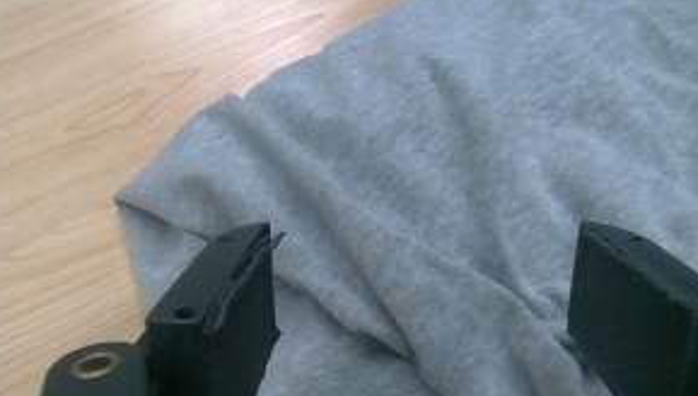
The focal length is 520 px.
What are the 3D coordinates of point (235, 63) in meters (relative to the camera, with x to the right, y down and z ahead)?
(-0.052, -0.061, 0.245)

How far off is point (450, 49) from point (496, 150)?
0.150ft

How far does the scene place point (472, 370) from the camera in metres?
0.12

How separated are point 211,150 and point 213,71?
8.5 cm

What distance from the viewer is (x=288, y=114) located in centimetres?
17.5

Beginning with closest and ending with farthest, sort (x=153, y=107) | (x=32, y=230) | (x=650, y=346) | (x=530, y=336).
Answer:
(x=650, y=346) < (x=530, y=336) < (x=32, y=230) < (x=153, y=107)

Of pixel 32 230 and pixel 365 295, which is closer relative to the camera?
pixel 365 295

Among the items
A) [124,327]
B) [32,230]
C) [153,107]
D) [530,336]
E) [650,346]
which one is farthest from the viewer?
[153,107]

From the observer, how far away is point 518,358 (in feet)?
0.41

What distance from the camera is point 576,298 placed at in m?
0.10

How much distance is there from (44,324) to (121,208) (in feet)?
0.15

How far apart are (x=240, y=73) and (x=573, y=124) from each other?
0.14m

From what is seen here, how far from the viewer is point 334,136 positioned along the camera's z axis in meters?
0.17

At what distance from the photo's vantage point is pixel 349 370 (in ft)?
0.43

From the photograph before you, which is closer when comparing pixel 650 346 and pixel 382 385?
pixel 650 346

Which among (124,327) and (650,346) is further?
(124,327)

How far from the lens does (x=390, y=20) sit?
0.20 metres

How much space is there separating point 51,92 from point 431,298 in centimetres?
19.3

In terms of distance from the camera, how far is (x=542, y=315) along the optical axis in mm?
127

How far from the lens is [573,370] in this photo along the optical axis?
106mm

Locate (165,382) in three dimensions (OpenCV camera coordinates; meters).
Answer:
(-0.024, 0.024, 0.068)

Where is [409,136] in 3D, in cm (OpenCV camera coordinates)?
(1.9, -1.9, 16.6)

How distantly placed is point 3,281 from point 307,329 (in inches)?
4.12
